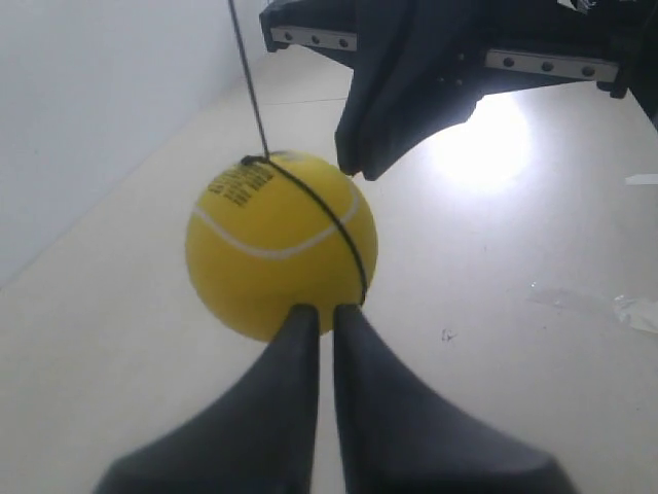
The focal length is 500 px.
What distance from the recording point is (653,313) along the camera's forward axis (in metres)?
0.371

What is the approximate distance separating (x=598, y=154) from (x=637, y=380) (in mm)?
304

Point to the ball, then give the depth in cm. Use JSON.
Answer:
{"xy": [279, 242], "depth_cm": 12.7}

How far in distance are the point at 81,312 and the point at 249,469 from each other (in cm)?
50.0

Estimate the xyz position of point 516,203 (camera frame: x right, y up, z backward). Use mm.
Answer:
(191, 21, -512)

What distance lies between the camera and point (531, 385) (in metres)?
0.341

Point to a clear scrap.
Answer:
(637, 312)

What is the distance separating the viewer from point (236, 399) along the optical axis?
2.86 inches

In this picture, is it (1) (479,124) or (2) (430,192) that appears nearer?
(2) (430,192)

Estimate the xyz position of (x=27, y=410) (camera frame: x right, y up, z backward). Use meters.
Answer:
(-0.236, -0.146, -0.403)

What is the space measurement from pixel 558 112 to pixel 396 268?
1.172ft

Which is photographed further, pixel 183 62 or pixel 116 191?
pixel 183 62

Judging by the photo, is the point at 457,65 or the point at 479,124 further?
the point at 479,124

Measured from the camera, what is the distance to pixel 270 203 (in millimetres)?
129

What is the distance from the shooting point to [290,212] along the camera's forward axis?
0.422 ft

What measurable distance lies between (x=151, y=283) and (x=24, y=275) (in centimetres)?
16.7

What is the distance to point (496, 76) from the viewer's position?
191mm

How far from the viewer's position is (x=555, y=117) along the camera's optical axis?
64.9 cm

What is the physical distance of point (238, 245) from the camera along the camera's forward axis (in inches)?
5.02
